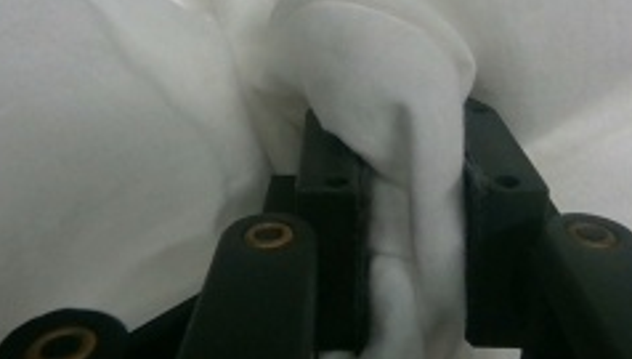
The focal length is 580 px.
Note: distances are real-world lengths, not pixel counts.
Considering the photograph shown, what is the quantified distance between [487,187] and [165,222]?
0.052 m

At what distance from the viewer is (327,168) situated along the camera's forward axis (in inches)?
3.22

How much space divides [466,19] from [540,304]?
5.1 centimetres

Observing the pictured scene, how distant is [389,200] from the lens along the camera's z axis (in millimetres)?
86

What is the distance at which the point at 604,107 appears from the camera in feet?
0.358

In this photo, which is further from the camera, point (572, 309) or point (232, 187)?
point (232, 187)

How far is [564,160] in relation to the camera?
11.0 centimetres

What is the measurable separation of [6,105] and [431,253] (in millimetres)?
73

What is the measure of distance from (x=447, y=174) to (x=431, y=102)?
0.035 feet

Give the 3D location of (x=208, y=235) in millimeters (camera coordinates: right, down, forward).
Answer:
(-18, 9, 97)

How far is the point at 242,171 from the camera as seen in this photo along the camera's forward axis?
0.323 feet

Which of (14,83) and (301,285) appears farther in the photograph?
(14,83)

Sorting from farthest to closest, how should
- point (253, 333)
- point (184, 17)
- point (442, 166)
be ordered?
point (184, 17)
point (442, 166)
point (253, 333)

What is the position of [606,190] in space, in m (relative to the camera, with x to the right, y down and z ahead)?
(0.055, 0.002, 0.107)

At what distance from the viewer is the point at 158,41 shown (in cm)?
10.4

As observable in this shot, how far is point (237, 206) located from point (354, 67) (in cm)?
3.1

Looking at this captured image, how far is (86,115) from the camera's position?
0.098 metres

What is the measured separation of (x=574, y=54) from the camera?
0.102 m

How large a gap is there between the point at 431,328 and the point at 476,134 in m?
0.030

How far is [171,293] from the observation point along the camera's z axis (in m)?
0.095

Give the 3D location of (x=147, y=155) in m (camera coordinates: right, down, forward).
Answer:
(-0.028, -0.004, 0.098)

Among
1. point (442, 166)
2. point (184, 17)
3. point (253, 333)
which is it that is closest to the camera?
point (253, 333)

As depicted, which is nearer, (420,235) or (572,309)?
(572,309)
